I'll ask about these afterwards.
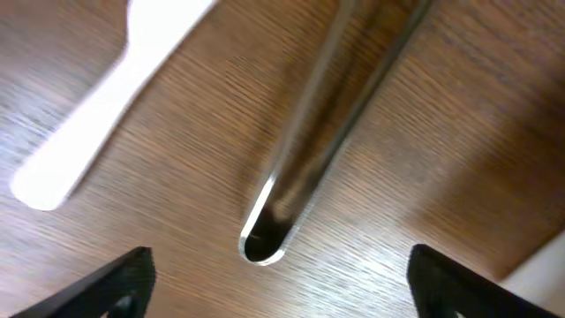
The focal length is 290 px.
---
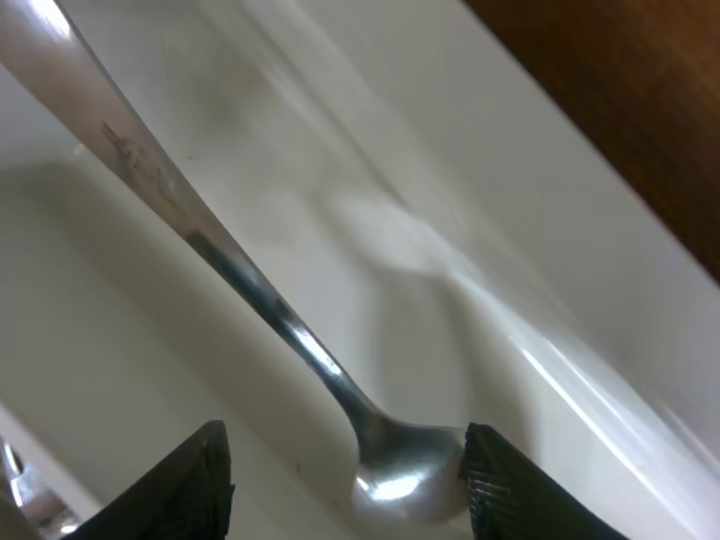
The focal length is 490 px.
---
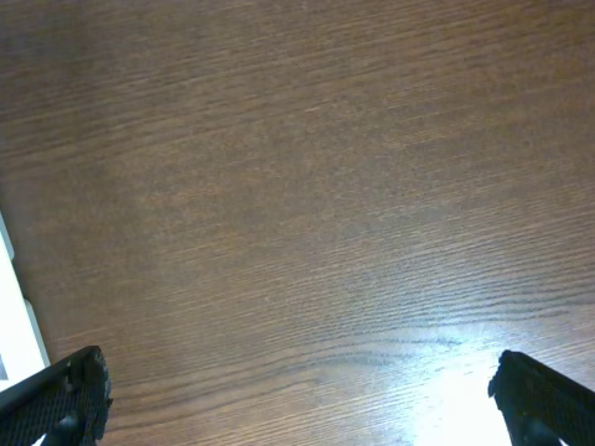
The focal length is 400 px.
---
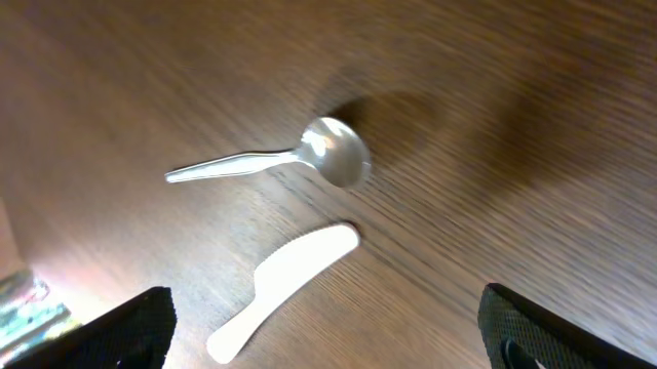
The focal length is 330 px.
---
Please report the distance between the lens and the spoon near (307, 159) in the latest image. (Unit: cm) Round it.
13
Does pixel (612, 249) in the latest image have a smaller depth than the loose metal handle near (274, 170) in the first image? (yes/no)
Yes.
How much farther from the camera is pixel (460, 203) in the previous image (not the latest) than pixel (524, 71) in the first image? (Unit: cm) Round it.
13
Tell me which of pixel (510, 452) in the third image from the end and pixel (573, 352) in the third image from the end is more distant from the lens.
pixel (573, 352) in the third image from the end
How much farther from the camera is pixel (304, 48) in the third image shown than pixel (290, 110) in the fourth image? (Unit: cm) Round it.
11
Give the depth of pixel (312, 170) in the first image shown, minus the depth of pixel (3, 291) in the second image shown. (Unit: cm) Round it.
3
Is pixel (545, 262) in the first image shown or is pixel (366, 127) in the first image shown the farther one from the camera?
pixel (545, 262) in the first image shown
